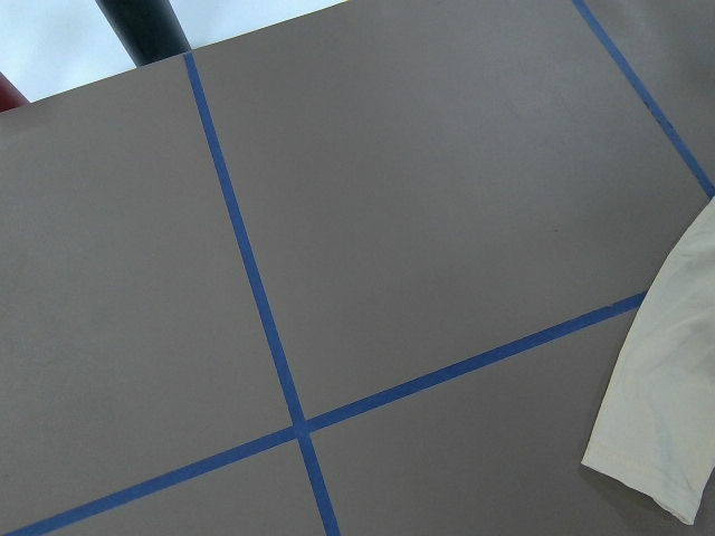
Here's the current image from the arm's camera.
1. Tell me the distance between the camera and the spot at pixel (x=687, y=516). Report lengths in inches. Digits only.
14.1
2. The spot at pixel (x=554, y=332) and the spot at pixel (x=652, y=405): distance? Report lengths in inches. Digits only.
3.4
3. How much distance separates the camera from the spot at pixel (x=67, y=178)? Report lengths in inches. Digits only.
19.7
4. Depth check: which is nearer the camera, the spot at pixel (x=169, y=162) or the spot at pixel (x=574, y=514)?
spot at pixel (x=574, y=514)
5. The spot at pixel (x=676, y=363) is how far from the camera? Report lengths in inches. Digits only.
15.8
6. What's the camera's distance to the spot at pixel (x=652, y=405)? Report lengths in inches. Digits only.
15.4
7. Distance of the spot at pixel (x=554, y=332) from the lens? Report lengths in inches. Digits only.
16.6
